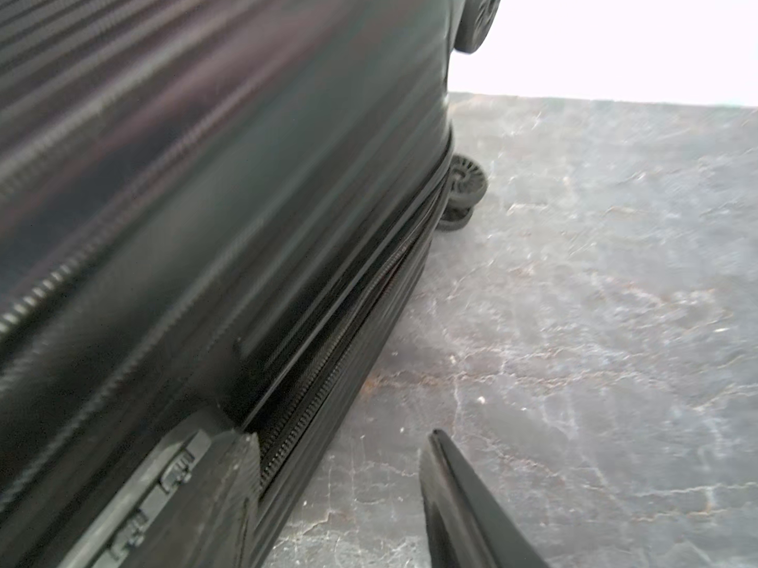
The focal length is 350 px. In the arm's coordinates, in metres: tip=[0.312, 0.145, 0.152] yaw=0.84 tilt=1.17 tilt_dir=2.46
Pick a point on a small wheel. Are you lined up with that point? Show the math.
Small wheel: at (468, 190)
Spot straight below the gripper: (367, 527)
Gap right in the picture ≈ 0.103 m
Gap up in the picture ≈ 0.235 m
Picture right, in the arm's axes = (cos(yaw), sin(yaw)) = (cos(0.84), sin(0.84)) = (0.667, 0.745)
Picture up, in the arm's axes = (-sin(yaw), cos(yaw)) = (-0.745, 0.667)
Move = gap right × picture right + gap up × picture up = 0.103 × (0.667, 0.745) + 0.235 × (-0.745, 0.667) = (-0.106, 0.233) m
Target = tip + move = (0.312, 0.145) + (-0.106, 0.233) = (0.206, 0.378) m
Distance to move = √((-0.106)² + 0.233²) = 0.256 m
Lined up (within 0.02 m)? 0.256 ≥ 0.02, so no
